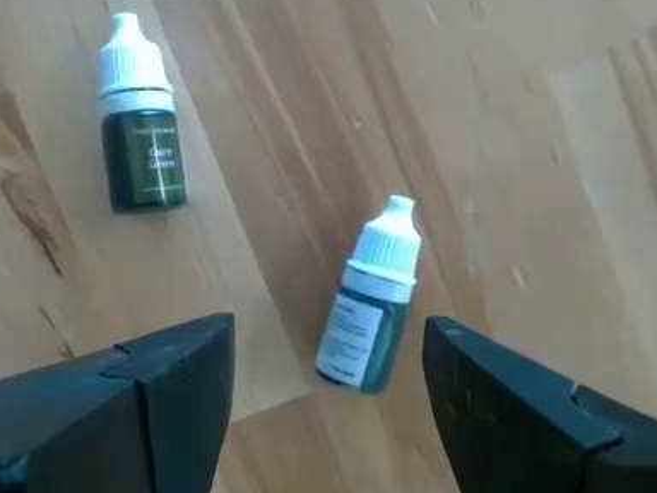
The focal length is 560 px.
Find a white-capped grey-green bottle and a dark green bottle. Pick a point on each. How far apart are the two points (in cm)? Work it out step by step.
White-capped grey-green bottle: at (363, 314), depth ~ 13.1 cm
Dark green bottle: at (142, 137), depth ~ 13.1 cm
Gap in the image plane ~ 6.7 cm
Depth gap = 13.1 - 13.1 = 0.0 cm
Straight-line distance = sqrt(gap in the image plane**2 + depth gap**2) = sqrt(6.7**2 + 0.0**2) = 6.7 cm
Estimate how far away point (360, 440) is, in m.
0.153
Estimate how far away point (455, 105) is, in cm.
14.5
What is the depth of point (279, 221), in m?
0.149
